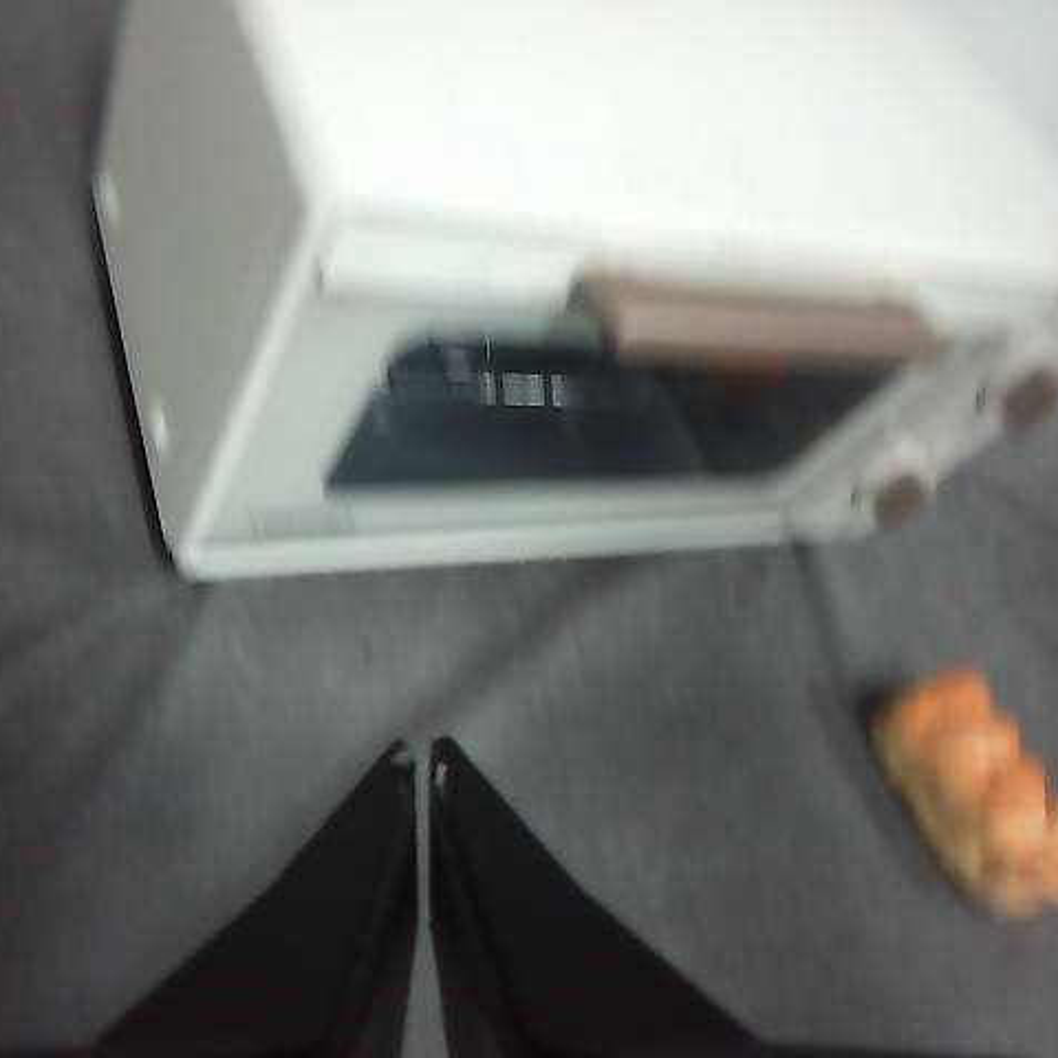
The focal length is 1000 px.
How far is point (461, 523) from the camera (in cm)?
39.5
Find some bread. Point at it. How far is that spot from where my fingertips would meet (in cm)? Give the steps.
Where the fingertips would meet: pixel (432, 770), depth ≈ 12.3 cm
Bread: pixel (986, 796), depth ≈ 43.2 cm
Forward = object depth - fingertip depth = 43.2 - 12.3 = 30.9 cm
Right of the fingertips ≈ 24.0 cm
Down from the fingertips ≈ 8.5 cm
Total distance = √(forward² + right² + down²) = √(30.9² + 24.0² + 8.5²) = 40.0 cm
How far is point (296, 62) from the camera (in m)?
0.249
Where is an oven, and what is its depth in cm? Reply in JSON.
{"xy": [585, 289], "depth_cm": 27.5}
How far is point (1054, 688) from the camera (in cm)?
56.5
